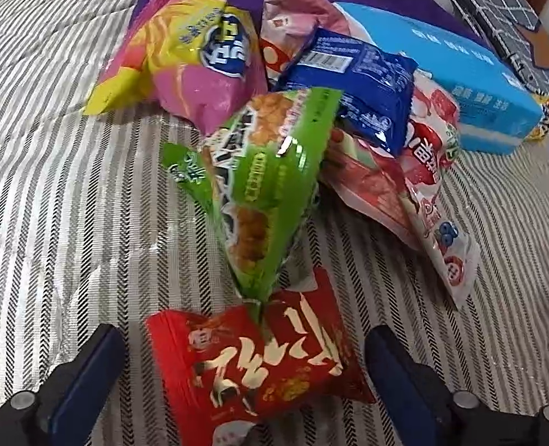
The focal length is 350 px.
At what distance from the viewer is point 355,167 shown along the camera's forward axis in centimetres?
13.1

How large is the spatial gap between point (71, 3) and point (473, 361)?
1.415 feet

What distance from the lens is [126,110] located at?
176 millimetres

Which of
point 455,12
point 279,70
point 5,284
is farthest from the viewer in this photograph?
point 455,12

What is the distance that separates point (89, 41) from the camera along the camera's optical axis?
0.21m

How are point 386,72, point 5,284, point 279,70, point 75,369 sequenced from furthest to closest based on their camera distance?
1. point 279,70
2. point 386,72
3. point 5,284
4. point 75,369

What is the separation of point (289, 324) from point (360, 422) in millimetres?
53

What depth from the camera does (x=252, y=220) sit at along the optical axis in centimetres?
9.9

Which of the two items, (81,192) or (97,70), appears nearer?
(81,192)

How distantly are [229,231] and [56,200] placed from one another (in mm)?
91

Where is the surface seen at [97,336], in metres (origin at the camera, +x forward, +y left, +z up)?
(0.094, 0.055, -0.035)

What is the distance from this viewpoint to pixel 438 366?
0.428 ft

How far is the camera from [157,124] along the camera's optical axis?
0.571 feet

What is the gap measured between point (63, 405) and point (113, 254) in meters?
0.07

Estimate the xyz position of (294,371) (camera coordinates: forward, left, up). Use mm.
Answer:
(93, -6, -43)

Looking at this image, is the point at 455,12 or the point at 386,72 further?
the point at 455,12

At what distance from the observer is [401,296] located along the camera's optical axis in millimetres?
146

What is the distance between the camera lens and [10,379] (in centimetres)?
9.0

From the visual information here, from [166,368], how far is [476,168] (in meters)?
0.23

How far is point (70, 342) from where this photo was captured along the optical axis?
0.346ft

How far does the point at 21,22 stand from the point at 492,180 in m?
0.43

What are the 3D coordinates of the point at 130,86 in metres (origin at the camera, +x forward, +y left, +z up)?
(0.147, 0.068, 0.066)
